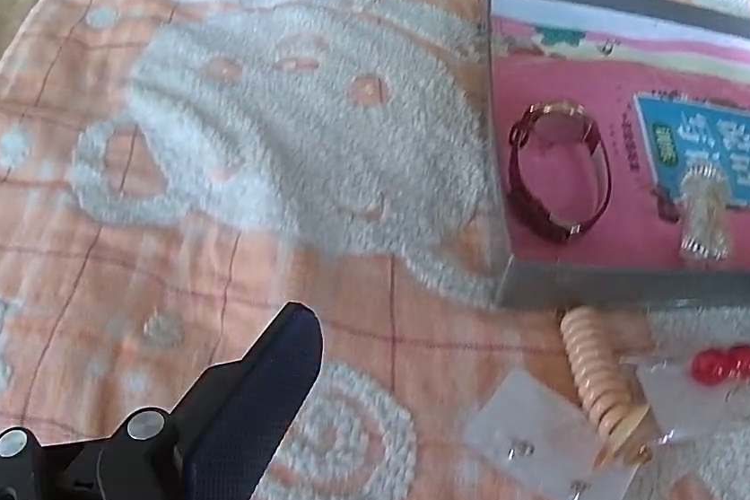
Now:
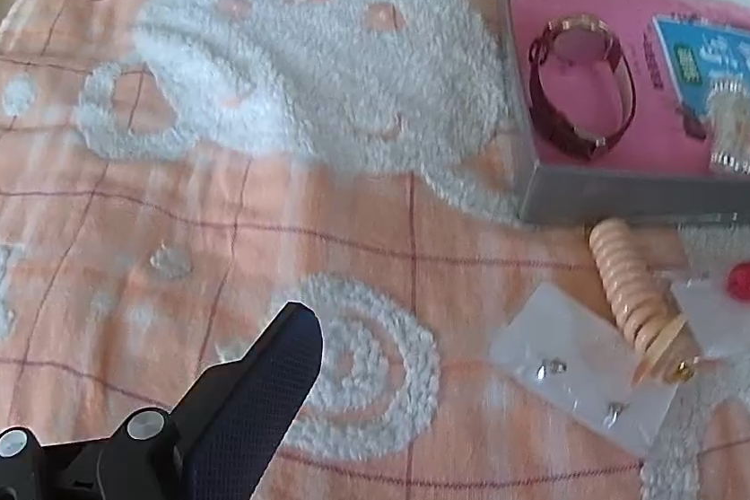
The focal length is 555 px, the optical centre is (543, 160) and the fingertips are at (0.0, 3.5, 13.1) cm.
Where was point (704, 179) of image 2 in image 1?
[673, 270]
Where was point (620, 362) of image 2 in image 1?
[584, 445]
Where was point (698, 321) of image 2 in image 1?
[661, 406]
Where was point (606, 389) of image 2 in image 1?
[570, 469]
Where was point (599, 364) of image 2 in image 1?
[564, 446]
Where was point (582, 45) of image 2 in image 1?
[562, 127]
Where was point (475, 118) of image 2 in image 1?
[455, 198]
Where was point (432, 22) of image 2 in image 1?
[417, 97]
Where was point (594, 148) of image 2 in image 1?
[568, 235]
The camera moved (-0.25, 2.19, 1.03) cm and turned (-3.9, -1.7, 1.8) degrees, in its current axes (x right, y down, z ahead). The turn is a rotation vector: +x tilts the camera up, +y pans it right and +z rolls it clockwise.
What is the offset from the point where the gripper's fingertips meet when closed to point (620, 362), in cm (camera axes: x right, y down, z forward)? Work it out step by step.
In image 1: (584, 445)
Lens distortion: too large to triangulate
Depth by eye ≈ 18.4 cm
Right of the camera ≈ 2.7 cm
Down from the camera ≈ 7.1 cm
From the fingertips = (right, down, depth) − fingertips = (2.7, 7.1, 18.4) − (0.0, 3.5, 13.1) = (2.7, 3.6, 5.3) cm
Between the fingers? no
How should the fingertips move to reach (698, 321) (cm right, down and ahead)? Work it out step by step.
In image 1: (661, 406)
Lens distortion: too large to triangulate
Depth by eye ≈ 20.1 cm
Right of the camera ≈ 6.0 cm
Down from the camera ≈ 6.2 cm
From the fingertips = (right, down, depth) − fingertips = (6.0, 6.2, 20.1) − (0.0, 3.5, 13.1) = (6.0, 2.7, 7.0) cm
Between the fingers? no
